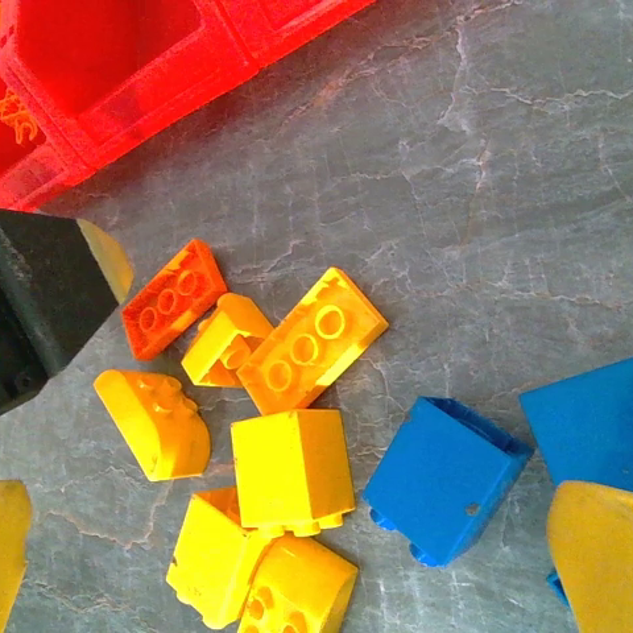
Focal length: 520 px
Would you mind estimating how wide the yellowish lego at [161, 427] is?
3.3 cm
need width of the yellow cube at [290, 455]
4.3 cm
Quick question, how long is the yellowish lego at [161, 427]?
5.6 cm
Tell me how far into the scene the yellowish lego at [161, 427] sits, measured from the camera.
22.7 cm
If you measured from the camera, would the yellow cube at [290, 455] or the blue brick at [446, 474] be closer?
The blue brick
